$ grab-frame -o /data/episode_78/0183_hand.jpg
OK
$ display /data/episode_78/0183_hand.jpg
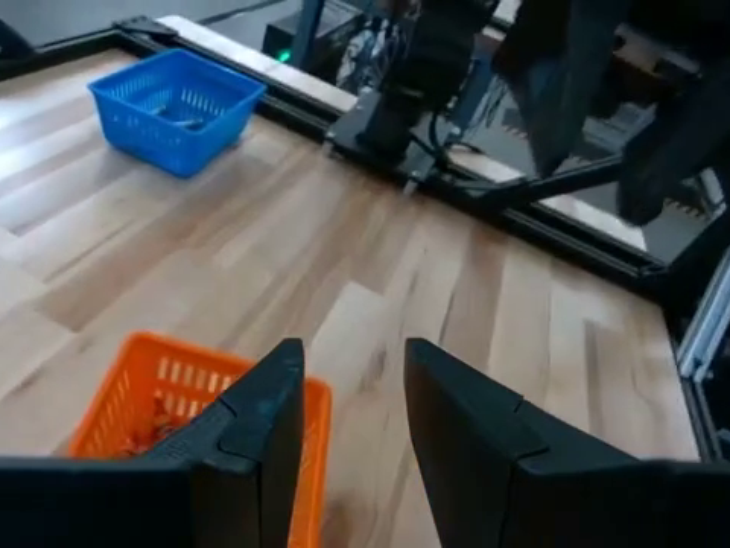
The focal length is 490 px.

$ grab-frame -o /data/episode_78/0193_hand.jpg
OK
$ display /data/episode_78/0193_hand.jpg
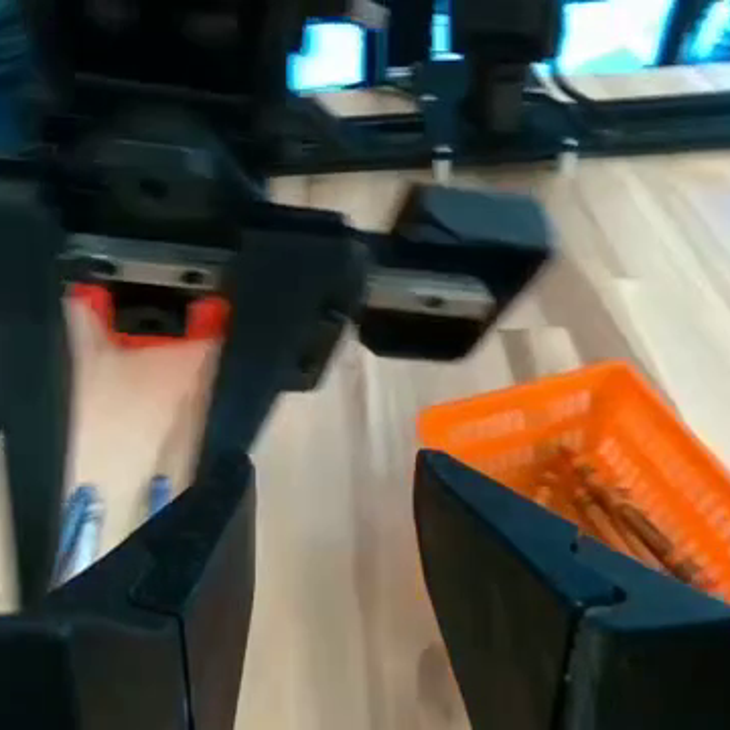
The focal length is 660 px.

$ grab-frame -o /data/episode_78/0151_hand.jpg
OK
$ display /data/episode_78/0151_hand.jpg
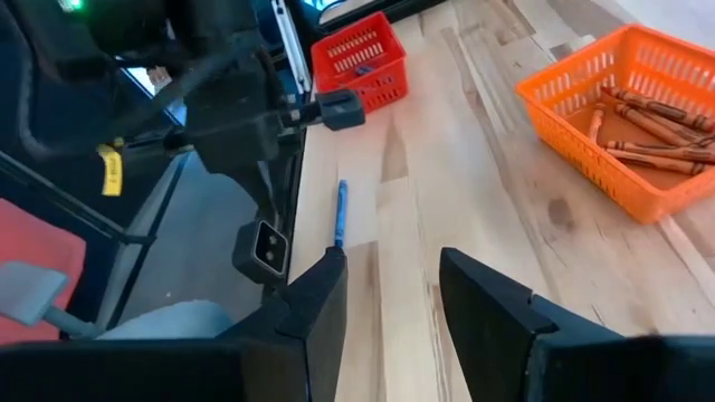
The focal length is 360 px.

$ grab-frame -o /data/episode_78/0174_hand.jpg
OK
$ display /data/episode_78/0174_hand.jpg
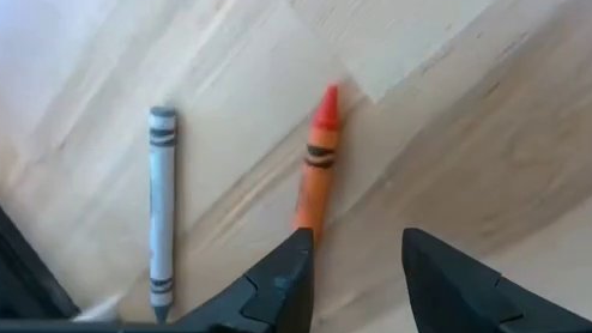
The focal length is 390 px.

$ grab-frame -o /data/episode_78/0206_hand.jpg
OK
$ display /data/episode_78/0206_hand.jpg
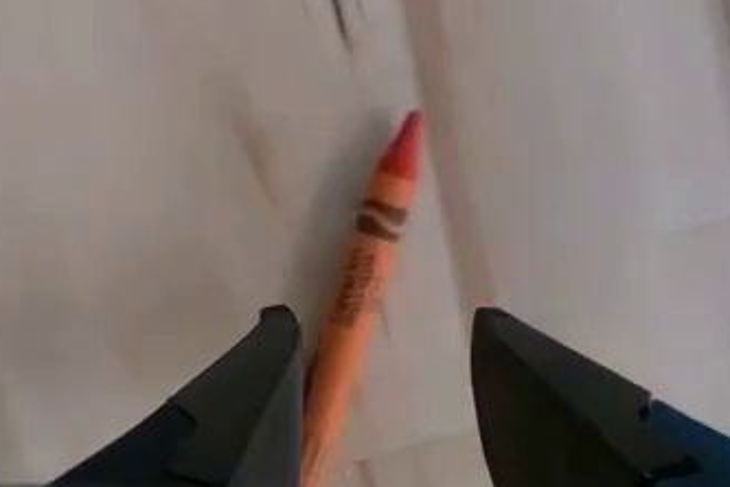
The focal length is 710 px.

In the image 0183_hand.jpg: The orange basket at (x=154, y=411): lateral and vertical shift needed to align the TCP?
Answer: 101 mm to the left and 110 mm down.
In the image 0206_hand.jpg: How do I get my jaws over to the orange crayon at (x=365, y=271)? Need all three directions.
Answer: 5 mm to the left, 1 mm up and 22 mm forward.
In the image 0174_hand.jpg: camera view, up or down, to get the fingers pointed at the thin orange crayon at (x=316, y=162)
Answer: Up.
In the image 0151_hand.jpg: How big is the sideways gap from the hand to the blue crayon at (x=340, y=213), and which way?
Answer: 36 mm to the left.
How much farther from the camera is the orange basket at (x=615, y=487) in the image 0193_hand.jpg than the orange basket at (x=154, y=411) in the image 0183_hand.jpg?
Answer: 47 mm.
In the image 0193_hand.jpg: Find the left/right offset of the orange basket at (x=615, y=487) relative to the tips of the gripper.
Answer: 154 mm to the right.
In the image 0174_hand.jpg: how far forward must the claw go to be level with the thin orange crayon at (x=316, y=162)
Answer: 17 mm.
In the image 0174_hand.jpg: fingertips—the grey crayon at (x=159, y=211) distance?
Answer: 83 mm.
